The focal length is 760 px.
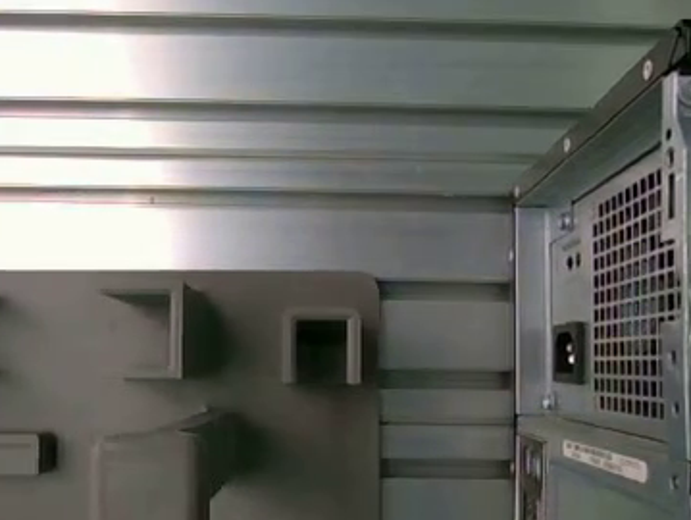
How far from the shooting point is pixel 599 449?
222 millimetres

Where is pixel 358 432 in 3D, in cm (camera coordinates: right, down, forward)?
(0.6, 7.6, 32.9)

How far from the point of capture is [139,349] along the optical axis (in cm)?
33.1

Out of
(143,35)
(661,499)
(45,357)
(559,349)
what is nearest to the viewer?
(661,499)

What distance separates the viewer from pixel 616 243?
0.255m

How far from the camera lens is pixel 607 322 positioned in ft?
0.859

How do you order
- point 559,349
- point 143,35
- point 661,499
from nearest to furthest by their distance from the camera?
point 661,499, point 559,349, point 143,35

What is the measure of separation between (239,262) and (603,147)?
0.166m

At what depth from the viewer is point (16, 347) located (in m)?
0.330

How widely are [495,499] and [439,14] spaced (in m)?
0.222

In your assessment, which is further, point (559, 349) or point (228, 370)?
point (228, 370)

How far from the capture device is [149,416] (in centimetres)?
32.7

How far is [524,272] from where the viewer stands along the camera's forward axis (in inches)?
13.24

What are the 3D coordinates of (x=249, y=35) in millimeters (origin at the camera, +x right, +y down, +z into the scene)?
(-44, -101, 359)

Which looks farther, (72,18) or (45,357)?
(72,18)

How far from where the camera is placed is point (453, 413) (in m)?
0.336

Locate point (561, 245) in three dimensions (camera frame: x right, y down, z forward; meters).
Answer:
(0.090, -0.006, 0.322)

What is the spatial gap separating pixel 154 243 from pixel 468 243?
141 millimetres

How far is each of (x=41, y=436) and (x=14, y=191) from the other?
11.2cm

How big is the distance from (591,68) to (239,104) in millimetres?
162

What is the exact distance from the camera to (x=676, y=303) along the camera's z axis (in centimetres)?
17.7

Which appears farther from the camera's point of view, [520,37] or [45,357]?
[520,37]

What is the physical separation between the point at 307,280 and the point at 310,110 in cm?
7.8
